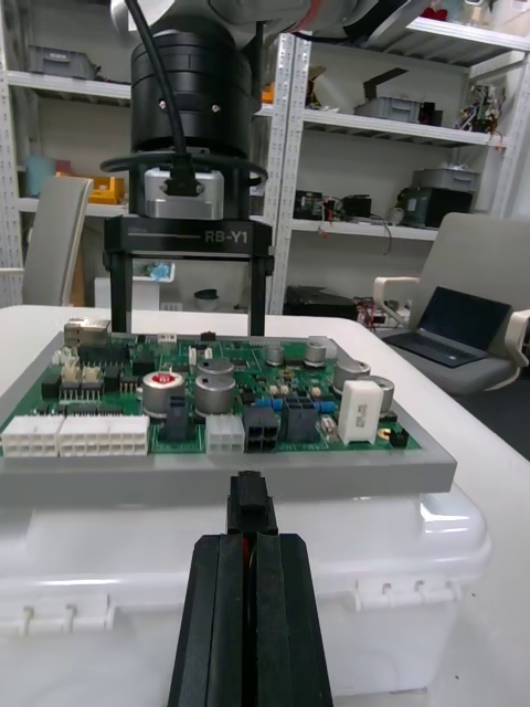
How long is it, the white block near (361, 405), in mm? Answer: 25 millimeters
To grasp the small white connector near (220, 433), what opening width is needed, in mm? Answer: 15 millimeters
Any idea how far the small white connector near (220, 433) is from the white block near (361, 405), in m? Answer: 0.06 meters
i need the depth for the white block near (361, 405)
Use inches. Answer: 7 inches
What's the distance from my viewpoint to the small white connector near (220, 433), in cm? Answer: 17 centimeters
